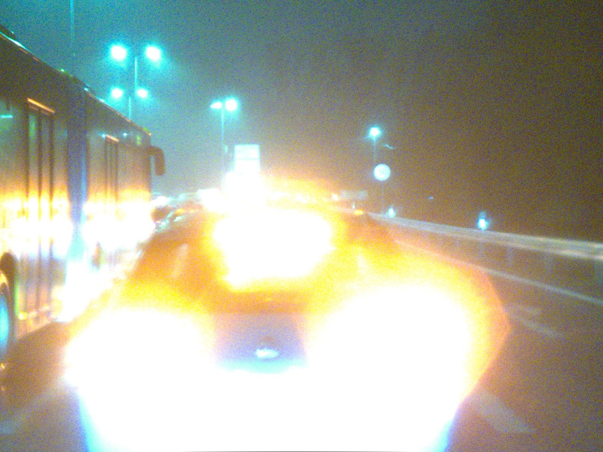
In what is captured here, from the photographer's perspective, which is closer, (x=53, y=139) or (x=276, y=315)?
(x=276, y=315)

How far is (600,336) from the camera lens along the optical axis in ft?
49.3

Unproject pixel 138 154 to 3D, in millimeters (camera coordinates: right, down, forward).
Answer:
(-2562, -1119, 20318)

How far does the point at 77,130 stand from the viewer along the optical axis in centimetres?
1393

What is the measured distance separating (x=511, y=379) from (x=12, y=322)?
4.27m

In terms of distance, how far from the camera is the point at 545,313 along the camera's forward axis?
59.0ft

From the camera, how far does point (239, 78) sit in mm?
5559

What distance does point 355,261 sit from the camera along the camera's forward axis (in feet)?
18.5

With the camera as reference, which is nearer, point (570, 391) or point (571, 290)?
point (570, 391)

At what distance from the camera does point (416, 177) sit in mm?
63530

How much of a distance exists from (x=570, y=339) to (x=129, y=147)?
7.31 meters

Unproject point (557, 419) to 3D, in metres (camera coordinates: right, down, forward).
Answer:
(1.83, 1.37, 9.26)

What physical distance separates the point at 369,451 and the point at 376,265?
2.66ft

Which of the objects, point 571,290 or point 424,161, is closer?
point 571,290

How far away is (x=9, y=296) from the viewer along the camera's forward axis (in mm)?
10202

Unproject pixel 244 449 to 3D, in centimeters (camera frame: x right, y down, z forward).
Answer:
(-24, 92, 534)

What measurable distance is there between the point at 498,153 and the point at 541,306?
140ft

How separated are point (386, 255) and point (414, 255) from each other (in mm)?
154

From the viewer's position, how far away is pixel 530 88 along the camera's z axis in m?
39.9

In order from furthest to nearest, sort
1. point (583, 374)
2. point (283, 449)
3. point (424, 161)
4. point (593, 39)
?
point (424, 161)
point (593, 39)
point (583, 374)
point (283, 449)

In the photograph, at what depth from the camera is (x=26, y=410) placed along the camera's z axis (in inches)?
366

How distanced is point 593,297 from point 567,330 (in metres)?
5.05

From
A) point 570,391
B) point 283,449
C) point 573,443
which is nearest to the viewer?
point 283,449
